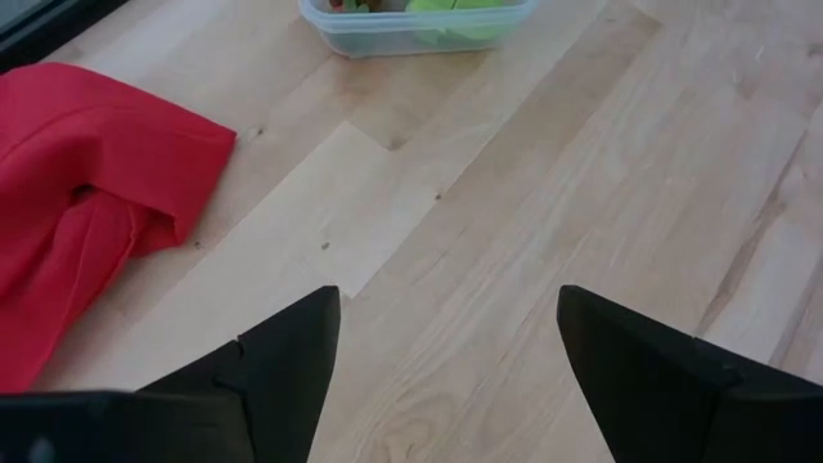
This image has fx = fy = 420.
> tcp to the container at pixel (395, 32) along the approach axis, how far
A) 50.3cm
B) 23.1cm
B
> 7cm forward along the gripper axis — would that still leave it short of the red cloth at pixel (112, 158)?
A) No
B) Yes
B
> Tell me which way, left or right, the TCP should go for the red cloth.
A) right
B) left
B
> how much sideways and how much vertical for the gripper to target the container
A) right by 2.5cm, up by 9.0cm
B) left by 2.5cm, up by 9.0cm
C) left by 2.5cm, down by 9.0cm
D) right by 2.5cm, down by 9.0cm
B
